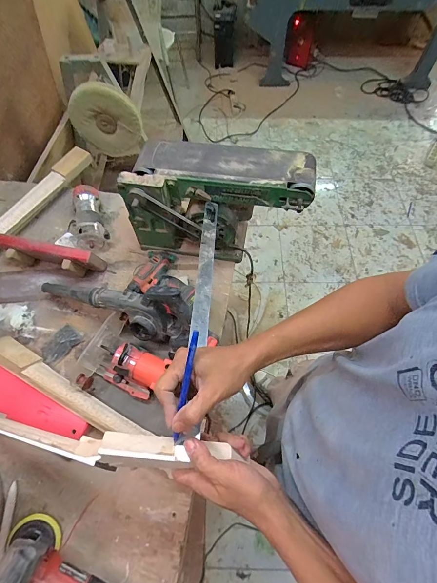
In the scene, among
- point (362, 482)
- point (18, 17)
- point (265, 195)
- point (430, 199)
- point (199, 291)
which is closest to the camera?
point (362, 482)

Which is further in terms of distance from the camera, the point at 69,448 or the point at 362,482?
the point at 69,448

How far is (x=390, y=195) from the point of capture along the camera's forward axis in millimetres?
1835

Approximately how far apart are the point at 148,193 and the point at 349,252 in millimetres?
1349

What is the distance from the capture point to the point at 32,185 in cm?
102.3

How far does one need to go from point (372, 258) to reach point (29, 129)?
174.3 centimetres

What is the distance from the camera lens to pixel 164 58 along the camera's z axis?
2.054 m

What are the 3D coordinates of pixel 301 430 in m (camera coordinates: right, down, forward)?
(0.113, 0.189, 0.404)

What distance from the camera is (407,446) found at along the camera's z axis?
0.234 meters

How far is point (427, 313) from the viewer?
26.2cm

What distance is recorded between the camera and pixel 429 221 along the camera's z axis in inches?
68.17

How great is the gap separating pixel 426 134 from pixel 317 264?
1356 mm

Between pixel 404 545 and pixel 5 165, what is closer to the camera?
pixel 404 545

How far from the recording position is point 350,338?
0.402m

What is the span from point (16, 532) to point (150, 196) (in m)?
0.708

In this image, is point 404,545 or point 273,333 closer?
point 404,545

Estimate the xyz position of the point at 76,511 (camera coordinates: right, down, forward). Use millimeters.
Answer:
(-282, 437, 593)

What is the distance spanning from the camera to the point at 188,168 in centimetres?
65.5

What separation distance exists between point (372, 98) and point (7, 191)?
2.441m

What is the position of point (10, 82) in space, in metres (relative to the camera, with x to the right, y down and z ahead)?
(-0.733, -0.738, 1.052)

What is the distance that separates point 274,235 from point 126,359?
52.28 inches

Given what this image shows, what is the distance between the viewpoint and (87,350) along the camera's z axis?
0.657m

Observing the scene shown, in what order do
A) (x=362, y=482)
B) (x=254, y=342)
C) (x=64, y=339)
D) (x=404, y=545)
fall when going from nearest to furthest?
1. (x=404, y=545)
2. (x=362, y=482)
3. (x=254, y=342)
4. (x=64, y=339)
